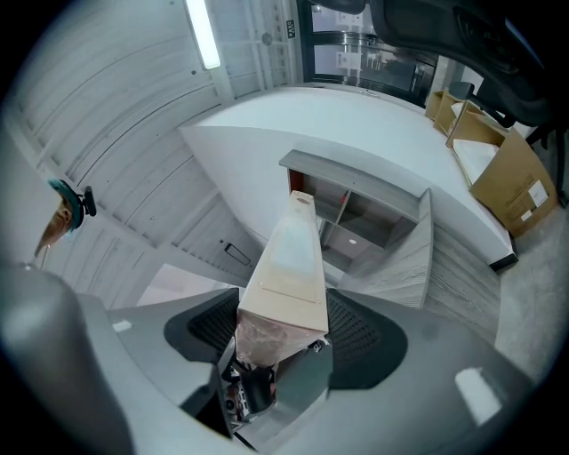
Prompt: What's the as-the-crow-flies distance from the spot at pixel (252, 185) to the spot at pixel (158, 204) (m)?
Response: 1.34 m

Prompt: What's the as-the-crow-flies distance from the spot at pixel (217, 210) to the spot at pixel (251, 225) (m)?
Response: 0.68 m

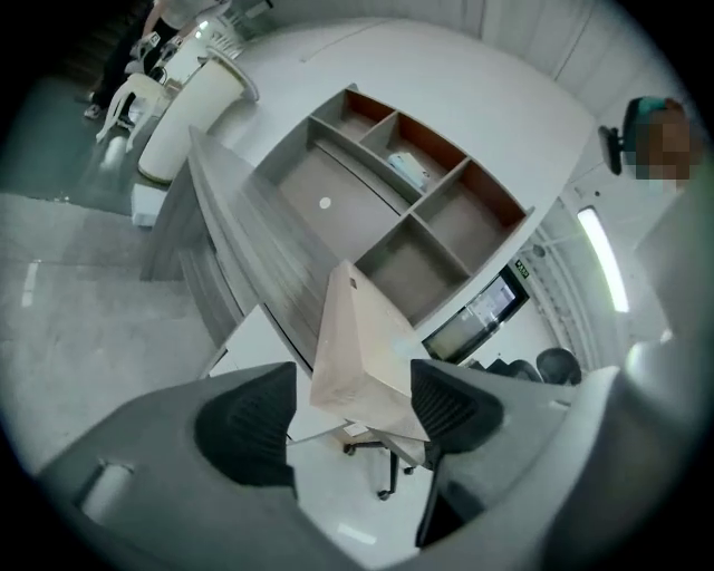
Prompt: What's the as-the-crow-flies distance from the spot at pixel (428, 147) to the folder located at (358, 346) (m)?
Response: 0.71 m

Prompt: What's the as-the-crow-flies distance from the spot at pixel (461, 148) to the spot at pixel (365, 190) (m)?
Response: 0.37 m

